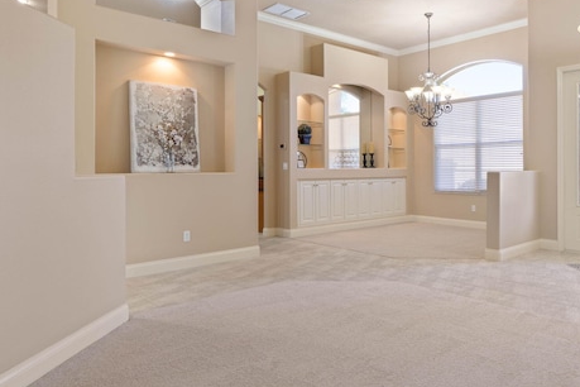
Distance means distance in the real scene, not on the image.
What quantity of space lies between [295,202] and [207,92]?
2592 mm

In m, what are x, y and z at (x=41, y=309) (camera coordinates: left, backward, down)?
(1.37, -2.65, 0.64)

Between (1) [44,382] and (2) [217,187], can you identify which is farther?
(2) [217,187]

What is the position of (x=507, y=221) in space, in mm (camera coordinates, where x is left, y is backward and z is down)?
(-2738, -5354, 359)

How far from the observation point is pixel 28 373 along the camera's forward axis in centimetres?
253

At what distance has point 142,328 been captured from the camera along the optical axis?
3.36 m

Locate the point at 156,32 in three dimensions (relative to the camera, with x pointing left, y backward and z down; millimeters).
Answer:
(1467, -4991, -1788)

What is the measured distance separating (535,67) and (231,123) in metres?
4.31

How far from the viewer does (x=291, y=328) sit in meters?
3.26

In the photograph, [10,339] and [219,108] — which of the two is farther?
[219,108]

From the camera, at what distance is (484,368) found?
2.50 m

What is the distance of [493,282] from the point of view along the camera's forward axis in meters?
4.32

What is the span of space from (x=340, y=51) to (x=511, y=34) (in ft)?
10.0

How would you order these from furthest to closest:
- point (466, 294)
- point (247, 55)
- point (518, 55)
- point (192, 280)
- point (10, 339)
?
point (518, 55), point (247, 55), point (192, 280), point (466, 294), point (10, 339)

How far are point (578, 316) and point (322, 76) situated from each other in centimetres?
579

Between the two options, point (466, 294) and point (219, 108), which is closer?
point (466, 294)

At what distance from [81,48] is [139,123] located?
0.98m

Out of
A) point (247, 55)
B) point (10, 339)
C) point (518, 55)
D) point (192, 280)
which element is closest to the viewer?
point (10, 339)

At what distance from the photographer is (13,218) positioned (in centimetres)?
245

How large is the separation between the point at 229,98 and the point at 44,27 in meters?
3.07

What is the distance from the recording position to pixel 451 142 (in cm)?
864

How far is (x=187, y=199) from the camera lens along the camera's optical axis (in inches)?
209

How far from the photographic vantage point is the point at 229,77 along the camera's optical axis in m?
5.65
